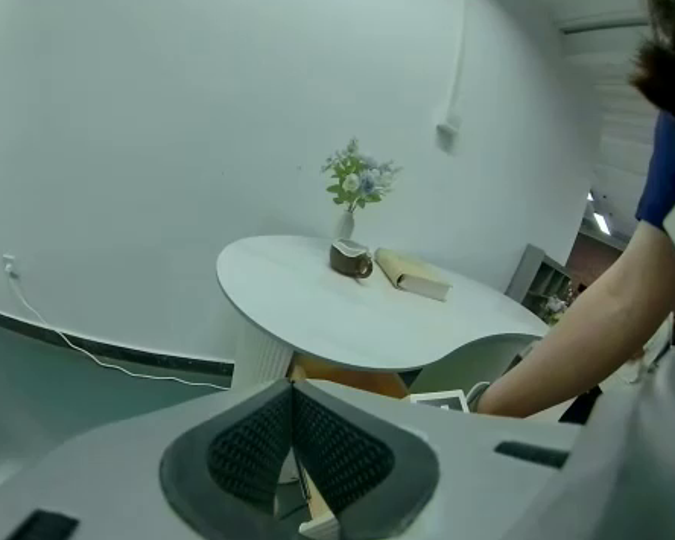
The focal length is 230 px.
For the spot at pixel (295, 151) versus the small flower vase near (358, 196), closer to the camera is the small flower vase near (358, 196).
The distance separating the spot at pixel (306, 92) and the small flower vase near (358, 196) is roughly forty-one centimetres.
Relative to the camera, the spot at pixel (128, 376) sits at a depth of sixty-nine centimetres.
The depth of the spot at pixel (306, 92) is sixty-one centimetres.
